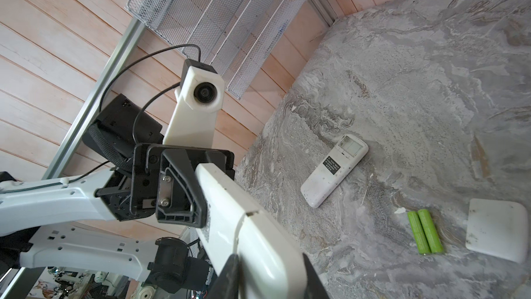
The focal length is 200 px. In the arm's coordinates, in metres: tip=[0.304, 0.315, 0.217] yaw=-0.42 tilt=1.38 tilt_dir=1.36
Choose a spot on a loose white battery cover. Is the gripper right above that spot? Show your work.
Loose white battery cover: at (497, 229)
Going straight down, the gripper lands at: (264, 264)
Offset right in the image ~ 0.096 m
Offset up in the image ~ 0.048 m
Image right, in the arm's axes = (cos(yaw), sin(yaw)) = (cos(-0.42), sin(-0.42)) = (0.913, -0.408)
Image up, in the arm's axes = (-sin(yaw), cos(yaw)) = (0.408, 0.913)
Move = offset right * image right + offset up * image up = 0.096 * (0.913, -0.408) + 0.048 * (0.408, 0.913) = (0.107, 0.005) m
Target = tip + move = (0.304, 0.315) + (0.107, 0.005) = (0.411, 0.320) m
Distance to move = sqrt(0.107**2 + 0.005**2) = 0.107 m
Lined up (within 0.02 m)? 0.107 >= 0.02, so no
